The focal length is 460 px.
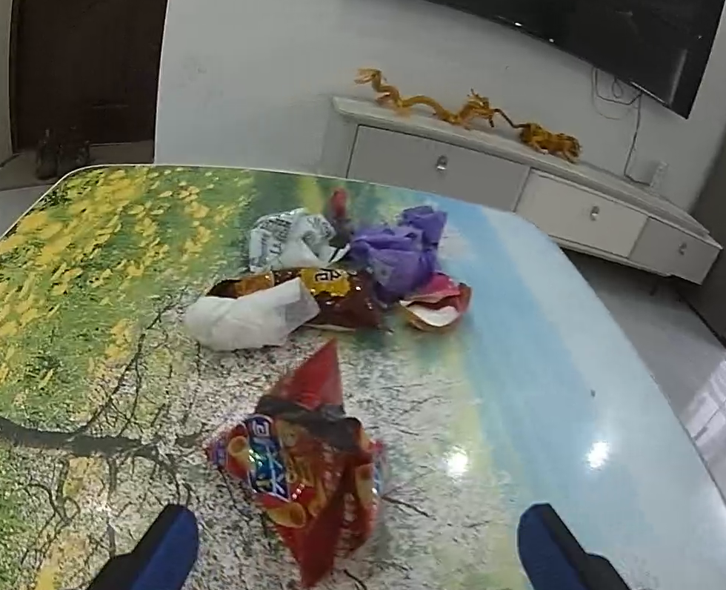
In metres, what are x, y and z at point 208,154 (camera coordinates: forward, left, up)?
(1.518, 0.541, 0.521)

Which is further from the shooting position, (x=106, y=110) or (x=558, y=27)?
(x=106, y=110)

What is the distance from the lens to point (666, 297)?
6.082 feet

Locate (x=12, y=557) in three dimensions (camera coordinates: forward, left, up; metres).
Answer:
(0.122, 0.147, -0.099)

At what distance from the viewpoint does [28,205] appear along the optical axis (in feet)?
4.367

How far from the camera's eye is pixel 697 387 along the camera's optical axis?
1270 mm

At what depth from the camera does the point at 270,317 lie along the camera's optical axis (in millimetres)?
248

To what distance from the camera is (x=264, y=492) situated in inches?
6.43

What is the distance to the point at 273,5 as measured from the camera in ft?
4.102

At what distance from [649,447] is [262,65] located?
1.509 m

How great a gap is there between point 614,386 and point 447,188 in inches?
45.87

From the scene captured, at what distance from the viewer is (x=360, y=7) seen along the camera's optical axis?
4.233ft

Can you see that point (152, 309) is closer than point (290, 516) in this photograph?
No

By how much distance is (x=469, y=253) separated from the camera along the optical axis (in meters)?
0.432

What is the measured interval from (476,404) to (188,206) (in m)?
0.311

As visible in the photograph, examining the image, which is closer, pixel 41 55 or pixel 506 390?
pixel 506 390

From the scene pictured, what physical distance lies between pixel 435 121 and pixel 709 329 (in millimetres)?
1622

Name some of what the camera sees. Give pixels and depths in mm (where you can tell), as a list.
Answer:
- long low white cabinet [521, 180]: 1419 mm
- dark entrance door [92, 10]
